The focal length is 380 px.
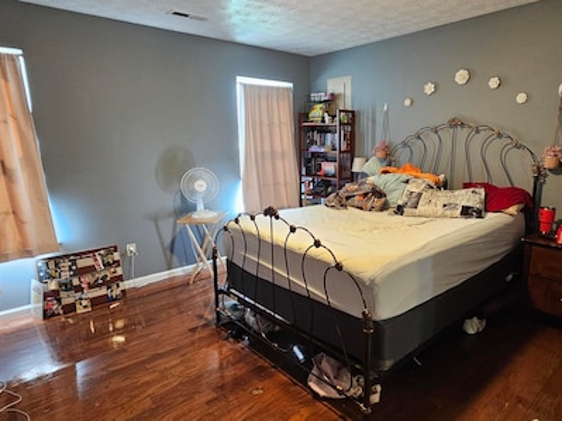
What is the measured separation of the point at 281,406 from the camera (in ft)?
6.70

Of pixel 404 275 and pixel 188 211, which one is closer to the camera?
pixel 404 275

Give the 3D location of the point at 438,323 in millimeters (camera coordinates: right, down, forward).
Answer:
(937, 667, 2164)

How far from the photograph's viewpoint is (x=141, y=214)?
384 centimetres

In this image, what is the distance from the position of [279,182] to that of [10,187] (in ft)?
8.42

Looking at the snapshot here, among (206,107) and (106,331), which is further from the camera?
(206,107)

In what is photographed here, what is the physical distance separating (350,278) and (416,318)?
0.48 metres

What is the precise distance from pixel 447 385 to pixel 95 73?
3588mm

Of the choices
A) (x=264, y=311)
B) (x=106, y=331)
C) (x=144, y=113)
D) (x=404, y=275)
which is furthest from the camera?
(x=144, y=113)

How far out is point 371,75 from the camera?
408 centimetres

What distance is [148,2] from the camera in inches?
116

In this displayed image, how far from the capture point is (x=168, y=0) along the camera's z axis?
2.91m

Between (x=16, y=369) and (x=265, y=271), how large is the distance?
5.45 feet

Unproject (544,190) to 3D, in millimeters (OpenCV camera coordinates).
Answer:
(2146, -160, 2892)

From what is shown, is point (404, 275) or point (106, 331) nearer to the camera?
point (404, 275)

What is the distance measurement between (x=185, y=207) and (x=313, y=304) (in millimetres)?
2346

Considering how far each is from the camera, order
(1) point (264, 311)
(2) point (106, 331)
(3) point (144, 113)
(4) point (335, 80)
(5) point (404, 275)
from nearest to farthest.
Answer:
(5) point (404, 275), (1) point (264, 311), (2) point (106, 331), (3) point (144, 113), (4) point (335, 80)

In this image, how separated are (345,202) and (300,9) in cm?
164

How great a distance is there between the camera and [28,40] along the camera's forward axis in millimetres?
3119

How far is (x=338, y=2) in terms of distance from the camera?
9.31 feet

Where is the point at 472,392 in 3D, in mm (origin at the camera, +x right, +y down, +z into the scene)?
(1071, 1013, 2020)

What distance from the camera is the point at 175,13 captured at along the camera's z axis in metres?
3.20

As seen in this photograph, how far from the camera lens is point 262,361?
8.09ft
